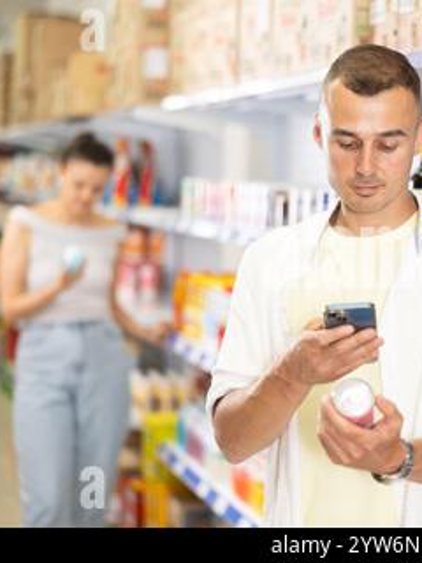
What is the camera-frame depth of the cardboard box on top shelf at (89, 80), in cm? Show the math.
Opposite edges: (87, 51), (87, 116)
Actual size across the view ≈ 30.5 cm
Size in the image = 116 - 51 = 65 px
Focal length ≈ 1100 px
Depth = focal length * actual size / size in the image = 1100 * 30.5 / 65 = 516.2 cm
